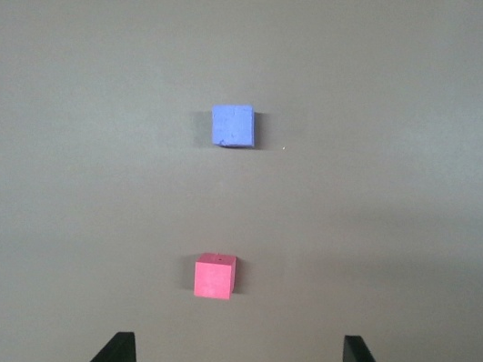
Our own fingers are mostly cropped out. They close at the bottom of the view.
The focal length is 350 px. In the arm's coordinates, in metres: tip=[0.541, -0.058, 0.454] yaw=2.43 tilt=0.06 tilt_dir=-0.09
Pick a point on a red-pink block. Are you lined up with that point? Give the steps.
Red-pink block: pixel (214, 267)
Going straight down, the gripper lands at: (268, 225)
Error right in the picture ≈ -0.089 m
Error up in the picture ≈ -0.061 m
Picture right, in the arm's axes = (cos(yaw), sin(yaw)) = (cos(2.43), sin(2.43)) = (-0.757, 0.653)
Picture up, in the arm's axes = (-sin(yaw), cos(yaw)) = (-0.653, -0.757)
Move = error right * picture right + error up * picture up = -0.089 * (-0.757, 0.653) + (-0.061) * (-0.653, -0.757) = (0.107, -0.012) m
Goal = tip + move = (0.541, -0.058) + (0.107, -0.012) = (0.648, -0.070) m
Length of the move = sqrt(0.107^2 + (-0.012)^2) = 0.108 m
Lined up (within 0.02 m)? 0.108 >= 0.02, so no
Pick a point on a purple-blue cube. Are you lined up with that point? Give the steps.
Purple-blue cube: pixel (234, 123)
Going straight down, the gripper lands at: (268, 225)
Error right in the picture ≈ -0.048 m
Error up in the picture ≈ 0.167 m
Picture right, in the arm's axes = (cos(yaw), sin(yaw)) = (cos(2.43), sin(2.43)) = (-0.757, 0.653)
Picture up, in the arm's axes = (-sin(yaw), cos(yaw)) = (-0.653, -0.757)
Move = error right * picture right + error up * picture up = -0.048 * (-0.757, 0.653) + 0.167 * (-0.653, -0.757) = (-0.073, -0.158) m
Goal = tip + move = (0.541, -0.058) + (-0.073, -0.158) = (0.468, -0.216) m
Length of the move = sqrt((-0.073)^2 + (-0.158)^2) = 0.174 m
Lined up (within 0.02 m)? 0.174 >= 0.02, so no
